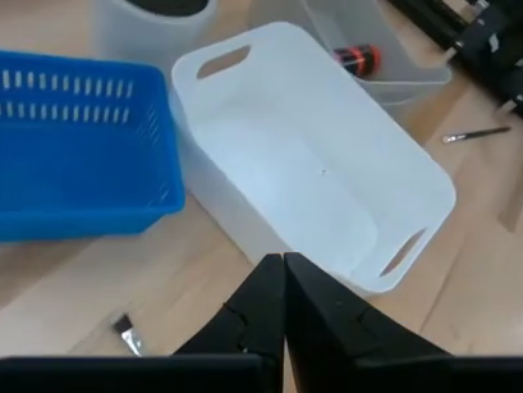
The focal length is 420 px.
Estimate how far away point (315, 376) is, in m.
0.075
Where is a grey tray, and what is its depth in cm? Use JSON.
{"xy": [349, 35], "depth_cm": 48.9}
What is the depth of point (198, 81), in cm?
30.5
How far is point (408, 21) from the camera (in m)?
0.583
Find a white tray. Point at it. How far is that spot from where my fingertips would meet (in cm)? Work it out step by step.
Where the fingertips would meet: pixel (288, 272), depth ≈ 11.0 cm
White tray: pixel (313, 177), depth ≈ 36.7 cm
Forward = object depth - fingertip depth = 36.7 - 11.0 = 25.7 cm
Right of the fingertips ≈ 4.7 cm
Down from the fingertips ≈ -3.9 cm
Straight-line distance = √(forward² + right² + down²) = √(25.7² + 4.7² + (-3.9)²) = 26.4 cm
